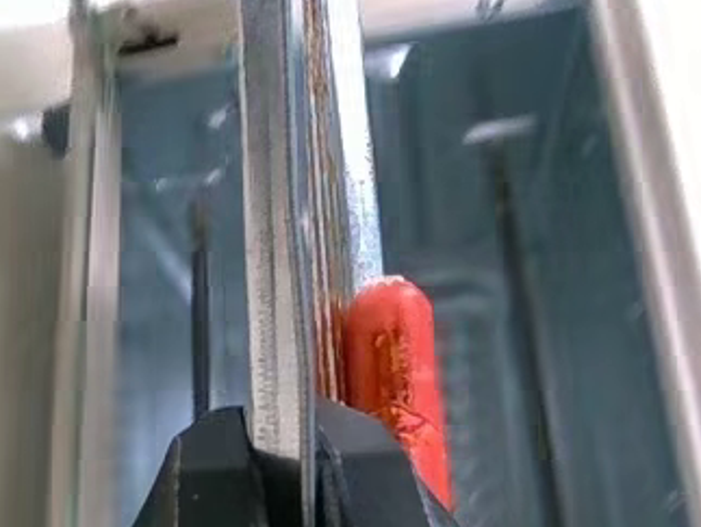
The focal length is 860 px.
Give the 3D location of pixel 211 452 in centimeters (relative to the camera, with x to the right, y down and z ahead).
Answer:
(-1.2, 1.6, 7.2)

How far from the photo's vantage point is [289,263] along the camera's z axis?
2.94 inches

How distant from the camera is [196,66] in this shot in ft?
0.865

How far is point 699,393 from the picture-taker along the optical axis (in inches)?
8.09

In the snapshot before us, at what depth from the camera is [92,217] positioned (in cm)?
23.9

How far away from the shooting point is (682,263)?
21.9cm

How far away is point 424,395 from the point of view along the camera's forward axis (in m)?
0.119

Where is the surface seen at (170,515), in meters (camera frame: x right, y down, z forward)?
(-0.014, 0.020, 0.065)

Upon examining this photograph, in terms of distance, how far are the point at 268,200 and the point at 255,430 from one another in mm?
20

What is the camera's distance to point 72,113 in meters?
0.252

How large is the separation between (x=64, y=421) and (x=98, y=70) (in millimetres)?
109

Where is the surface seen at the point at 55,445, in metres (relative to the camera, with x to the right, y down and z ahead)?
(-0.079, 0.049, 0.218)

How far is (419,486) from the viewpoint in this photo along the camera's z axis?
70 mm

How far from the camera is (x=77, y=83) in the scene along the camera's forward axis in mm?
257
